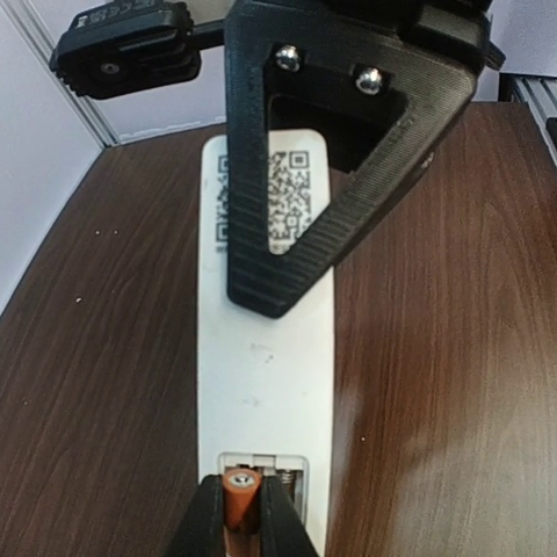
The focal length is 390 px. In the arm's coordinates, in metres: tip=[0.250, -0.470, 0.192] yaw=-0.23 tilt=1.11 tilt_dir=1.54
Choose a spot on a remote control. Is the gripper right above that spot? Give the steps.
Remote control: at (265, 371)
Where the gripper would land: (241, 492)
Offset right in the image ≈ 0.011 m
Offset up in the image ≈ 0.027 m
Image right, in the arm's axes = (cos(yaw), sin(yaw)) = (cos(-0.23), sin(-0.23)) = (0.974, -0.228)
Image up, in the arm's axes = (-sin(yaw), cos(yaw)) = (0.228, 0.974)
Move = offset right × image right + offset up × image up = 0.011 × (0.974, -0.228) + 0.027 × (0.228, 0.974) = (0.017, 0.024) m
Target = tip + move = (0.250, -0.470) + (0.017, 0.024) = (0.267, -0.446) m
Length of the move = √(0.017² + 0.024²) = 0.029 m
Lined up (within 0.02 m)? 0.029 ≥ 0.02, so no
